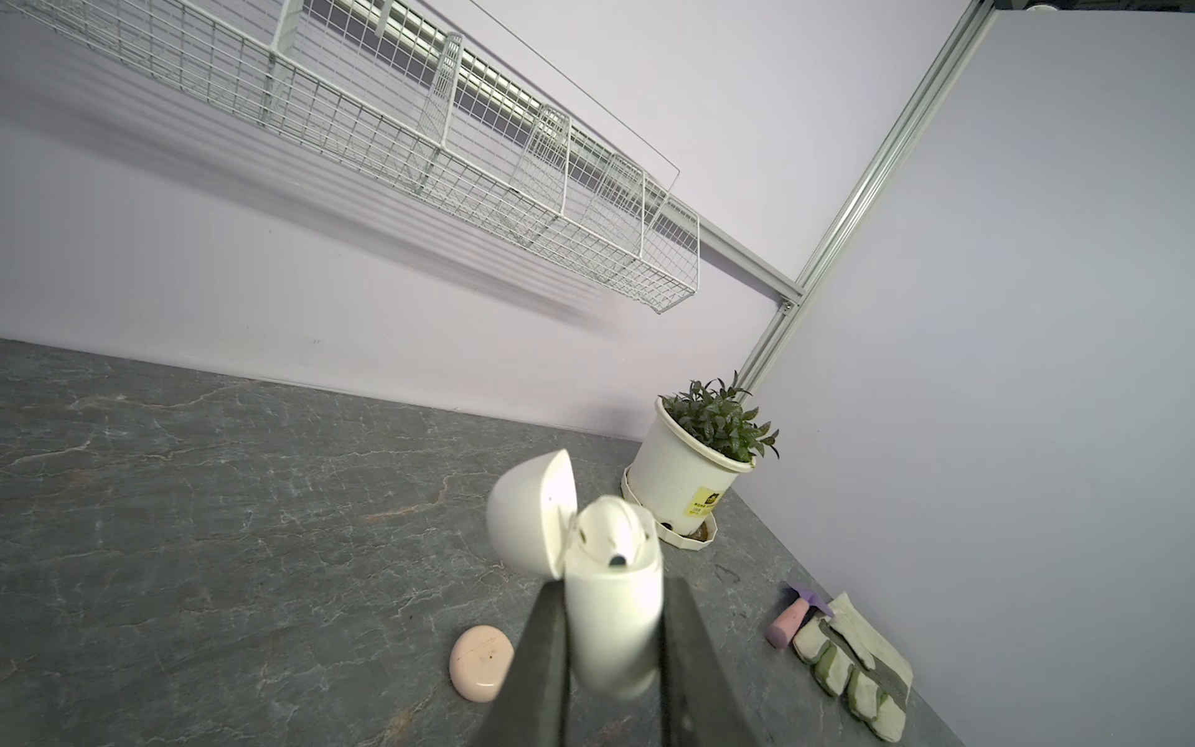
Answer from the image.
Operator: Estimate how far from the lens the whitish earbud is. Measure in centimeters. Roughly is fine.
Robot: About 8 centimetres
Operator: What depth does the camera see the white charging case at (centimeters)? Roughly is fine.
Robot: About 8 centimetres
